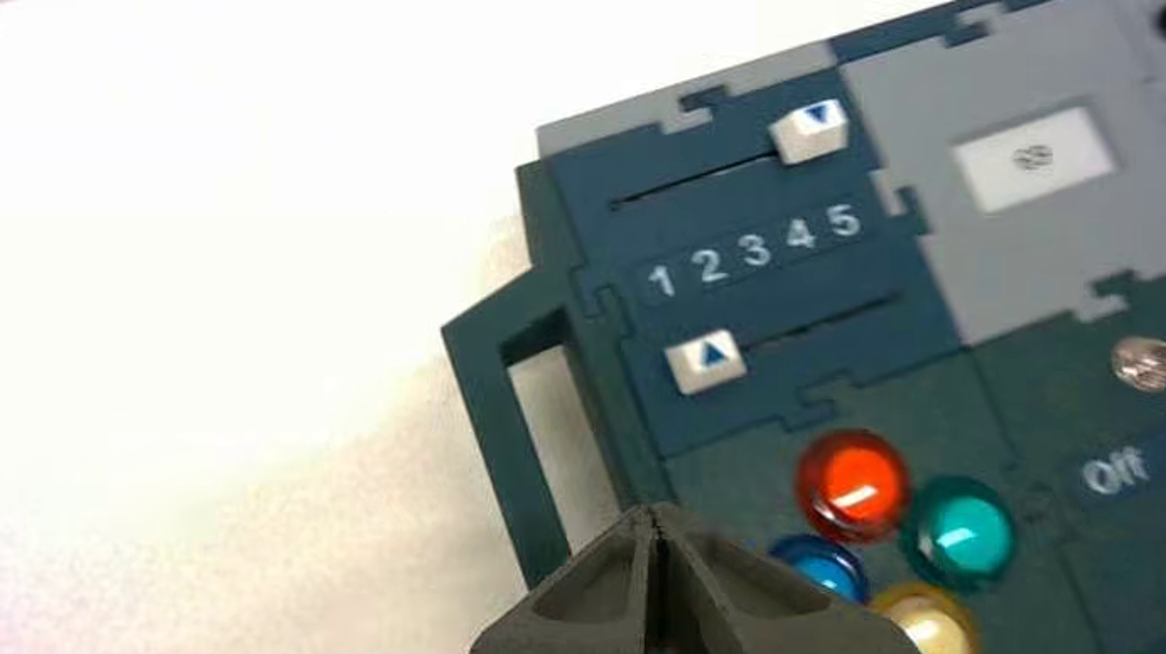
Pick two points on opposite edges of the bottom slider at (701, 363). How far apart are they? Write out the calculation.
Physical span ~ 1.9 cm
Edge pixels: (674, 374), (738, 349)
Apparent span = sqrt((738 - 674)**2 + (374 - 349)**2) = 69 px
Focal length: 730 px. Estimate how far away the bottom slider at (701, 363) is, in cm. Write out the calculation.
Distance = focal length * physical span / apparent span = 730 * 1.9 / 69 = 20.1 cm
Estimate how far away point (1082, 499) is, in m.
0.212
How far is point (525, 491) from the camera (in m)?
0.206
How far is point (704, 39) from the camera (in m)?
0.330
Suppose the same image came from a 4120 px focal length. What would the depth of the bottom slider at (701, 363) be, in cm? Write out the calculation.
Distance = focal length * physical span / apparent span = 4120 * 1.9 / 69 = 113.4 cm
